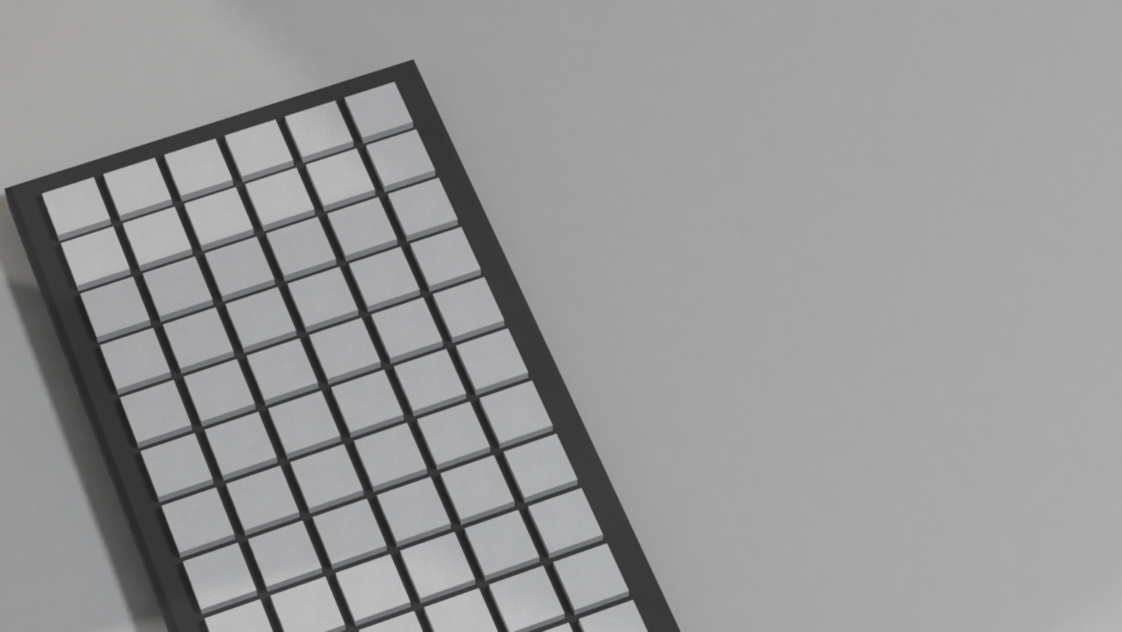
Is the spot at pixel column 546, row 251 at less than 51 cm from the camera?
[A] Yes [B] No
B
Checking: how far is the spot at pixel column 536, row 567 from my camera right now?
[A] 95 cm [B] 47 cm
A
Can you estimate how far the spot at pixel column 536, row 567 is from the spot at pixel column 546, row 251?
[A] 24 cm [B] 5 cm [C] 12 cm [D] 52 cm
C
